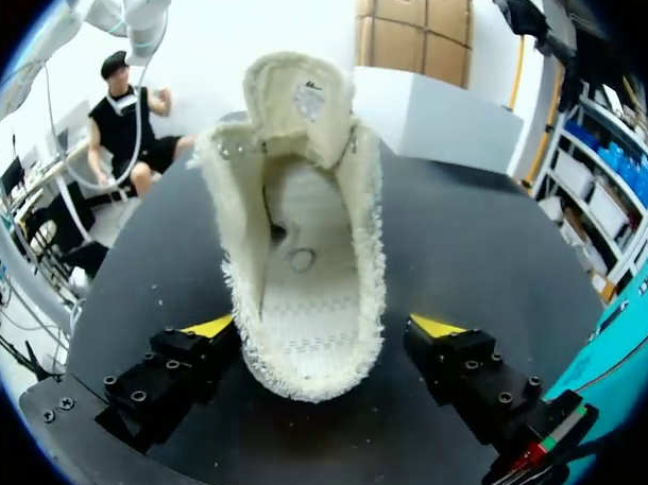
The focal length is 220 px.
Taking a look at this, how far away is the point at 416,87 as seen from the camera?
25.0 cm

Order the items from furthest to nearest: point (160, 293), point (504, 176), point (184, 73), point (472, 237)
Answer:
point (184, 73) > point (504, 176) > point (472, 237) > point (160, 293)

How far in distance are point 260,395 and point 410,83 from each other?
383 millimetres

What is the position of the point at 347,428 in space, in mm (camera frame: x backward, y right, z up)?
(-88, 12, -98)

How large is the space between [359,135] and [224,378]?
0.509 feet

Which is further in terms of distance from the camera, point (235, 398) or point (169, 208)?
point (169, 208)

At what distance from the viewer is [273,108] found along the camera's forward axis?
5.51 inches

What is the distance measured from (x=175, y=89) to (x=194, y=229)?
159.3 centimetres

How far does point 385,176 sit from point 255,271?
8.53 inches

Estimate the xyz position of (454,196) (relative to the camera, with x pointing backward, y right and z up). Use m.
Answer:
(-0.255, 0.170, 0.059)

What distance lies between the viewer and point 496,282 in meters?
0.16

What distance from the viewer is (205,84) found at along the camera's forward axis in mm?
1053

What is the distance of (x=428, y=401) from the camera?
96mm

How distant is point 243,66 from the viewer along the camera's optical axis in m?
1.02

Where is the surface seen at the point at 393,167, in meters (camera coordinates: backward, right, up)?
(-0.300, 0.099, 0.108)

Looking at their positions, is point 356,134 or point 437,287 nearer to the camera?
point 356,134

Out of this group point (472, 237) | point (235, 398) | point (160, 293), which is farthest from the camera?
point (472, 237)

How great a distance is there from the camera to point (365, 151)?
0.10 m

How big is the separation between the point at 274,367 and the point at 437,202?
244mm

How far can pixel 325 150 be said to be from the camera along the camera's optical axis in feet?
0.51

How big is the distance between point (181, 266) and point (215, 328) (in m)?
0.10

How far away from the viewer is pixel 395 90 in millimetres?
300

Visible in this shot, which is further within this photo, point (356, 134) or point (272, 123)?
point (272, 123)
